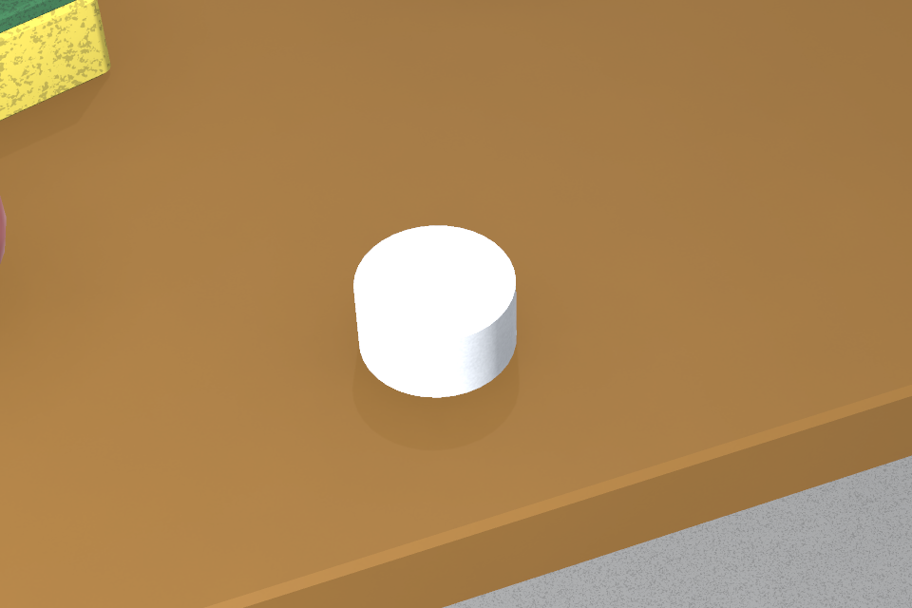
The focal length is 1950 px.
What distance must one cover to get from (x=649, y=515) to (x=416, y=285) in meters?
0.083

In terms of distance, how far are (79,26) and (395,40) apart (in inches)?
3.78

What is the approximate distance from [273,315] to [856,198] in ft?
0.546

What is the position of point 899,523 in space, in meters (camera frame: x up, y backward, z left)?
(-0.150, -1.325, -0.301)

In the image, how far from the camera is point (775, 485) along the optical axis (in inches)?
19.88

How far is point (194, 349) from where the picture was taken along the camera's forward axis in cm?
51.5

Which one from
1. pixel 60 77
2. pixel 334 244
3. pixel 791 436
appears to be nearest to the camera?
pixel 791 436

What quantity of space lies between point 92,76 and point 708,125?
0.185m

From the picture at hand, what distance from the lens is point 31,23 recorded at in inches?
22.22

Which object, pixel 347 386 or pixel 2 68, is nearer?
pixel 347 386

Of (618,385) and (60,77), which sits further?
(60,77)

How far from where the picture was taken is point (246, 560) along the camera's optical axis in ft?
1.532

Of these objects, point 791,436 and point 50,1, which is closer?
point 791,436

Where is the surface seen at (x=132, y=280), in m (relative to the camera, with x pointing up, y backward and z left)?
(0.006, -0.533, 0.088)

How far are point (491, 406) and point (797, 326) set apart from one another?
0.085 m

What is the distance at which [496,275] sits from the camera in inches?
19.68

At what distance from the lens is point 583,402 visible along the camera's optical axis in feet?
1.633

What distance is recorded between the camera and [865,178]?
552 mm

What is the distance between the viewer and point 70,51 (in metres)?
0.578

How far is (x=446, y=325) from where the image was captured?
48.9cm

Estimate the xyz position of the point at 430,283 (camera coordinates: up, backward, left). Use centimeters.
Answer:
(0.5, -49.9, 0.6)

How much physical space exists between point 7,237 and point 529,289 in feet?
0.485

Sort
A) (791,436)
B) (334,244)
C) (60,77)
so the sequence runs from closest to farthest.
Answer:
(791,436), (334,244), (60,77)
